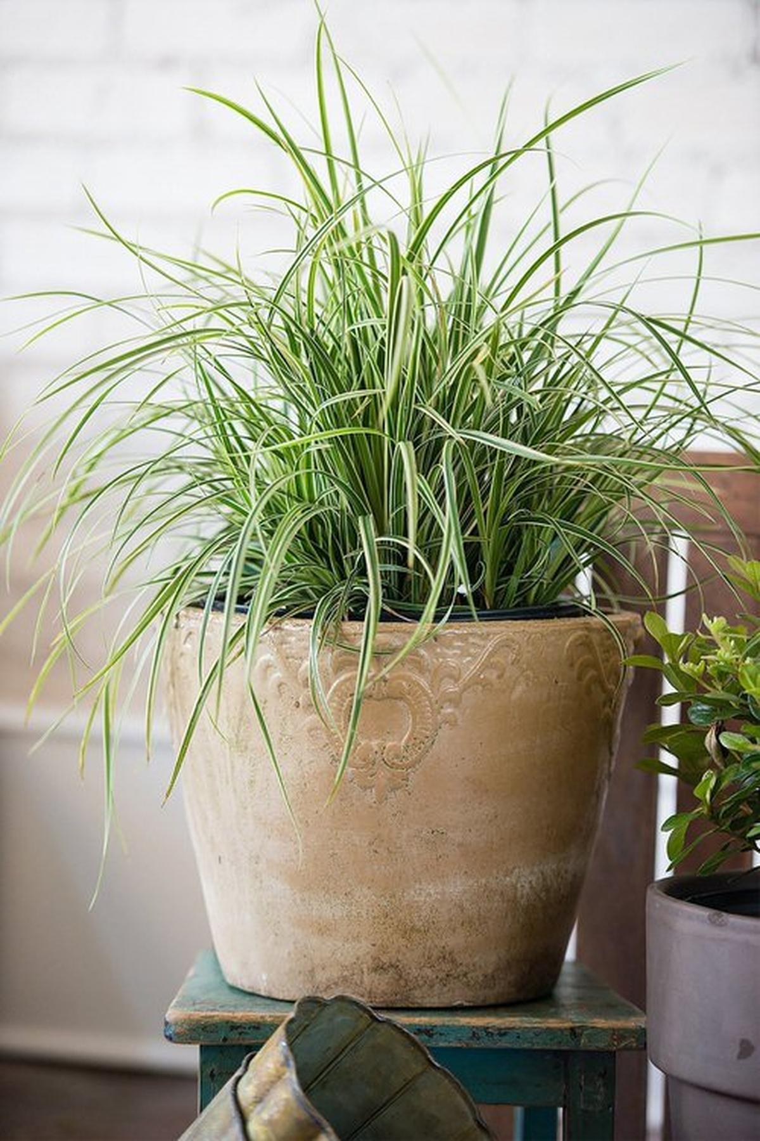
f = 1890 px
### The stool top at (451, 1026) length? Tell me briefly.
Around 0.301 m, longest side.

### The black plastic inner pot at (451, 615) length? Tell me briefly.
Around 0.250 m, longest side.

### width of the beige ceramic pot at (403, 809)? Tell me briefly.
Probably around 0.278 m.

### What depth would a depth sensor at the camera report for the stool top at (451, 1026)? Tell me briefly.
Around 1.181 m.

